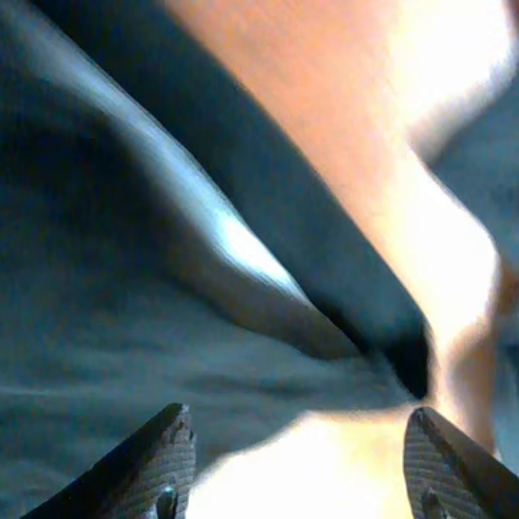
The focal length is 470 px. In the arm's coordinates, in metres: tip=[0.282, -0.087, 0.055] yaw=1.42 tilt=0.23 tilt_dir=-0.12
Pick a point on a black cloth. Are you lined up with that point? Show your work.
Black cloth: at (29, 338)
Spot straight below the gripper: (298, 242)
Gap right in the image ≈ -0.089 m
Gap up in the image ≈ -0.030 m
Image right, in the arm's axes = (cos(yaw), sin(yaw)) = (cos(1.42), sin(1.42)) = (0.150, 0.989)
Image up, in the arm's axes = (-sin(yaw), cos(yaw)) = (-0.989, 0.150)
Move = gap right × image right + gap up × image up = -0.089 × (0.150, 0.989) + (-0.030) × (-0.989, 0.150) = (0.016, -0.093) m
Target = tip + move = (0.282, -0.087) + (0.016, -0.093) = (0.298, -0.180) m
Length of the move = √(0.016² + (-0.093)²) = 0.094 m
Lined up (within 0.02 m)? 0.094 ≥ 0.02, so no
